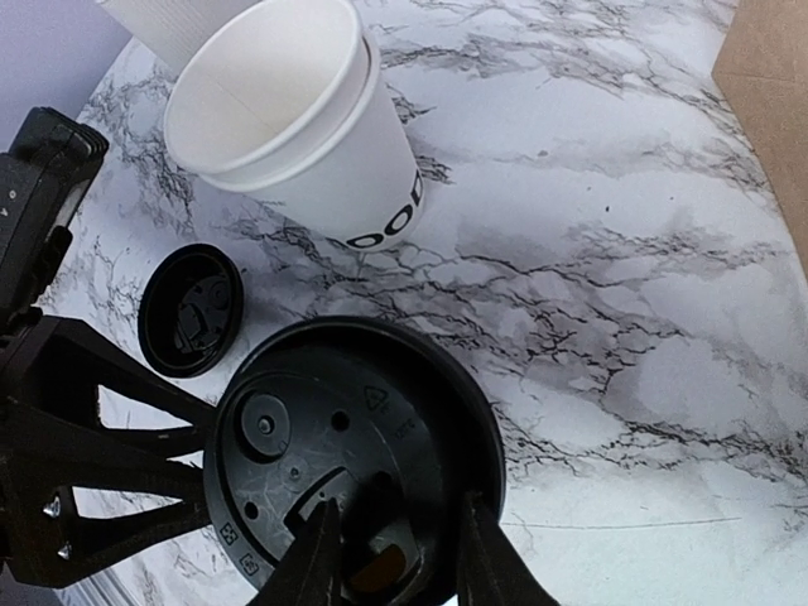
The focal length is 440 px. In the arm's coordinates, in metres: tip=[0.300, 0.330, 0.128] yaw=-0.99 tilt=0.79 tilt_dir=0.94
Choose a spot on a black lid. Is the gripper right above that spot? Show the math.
Black lid: at (192, 306)
Where the gripper would land: (398, 520)
Gap right in the image ≈ -0.186 m
Gap up in the image ≈ 0.098 m
Image right, in the arm's axes = (cos(yaw), sin(yaw)) = (cos(-0.99), sin(-0.99)) = (0.549, -0.836)
Image up, in the arm's axes = (-sin(yaw), cos(yaw)) = (0.836, 0.549)
Move = gap right * image right + gap up * image up = -0.186 * (0.549, -0.836) + 0.098 * (0.836, 0.549) = (-0.020, 0.209) m
Goal = tip + move = (0.300, 0.330) + (-0.020, 0.209) = (0.280, 0.539) m
Length of the move = sqrt((-0.020)^2 + 0.209^2) = 0.210 m
Lined up (within 0.02 m)? 0.210 >= 0.02, so no
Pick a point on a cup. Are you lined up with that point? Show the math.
Cup: at (282, 106)
Where the gripper would land: (398, 520)
Gap right in the image ≈ -0.073 m
Gap up in the image ≈ 0.173 m
Image right, in the arm's axes = (cos(yaw), sin(yaw)) = (cos(-0.99), sin(-0.99)) = (0.549, -0.836)
Image up, in the arm's axes = (-sin(yaw), cos(yaw)) = (0.836, 0.549)
Move = gap right * image right + gap up * image up = -0.073 * (0.549, -0.836) + 0.173 * (0.836, 0.549) = (0.105, 0.156) m
Goal = tip + move = (0.300, 0.330) + (0.105, 0.156) = (0.405, 0.486) m
Length of the move = sqrt(0.105^2 + 0.156^2) = 0.188 m
Lined up (within 0.02 m)? 0.188 >= 0.02, so no
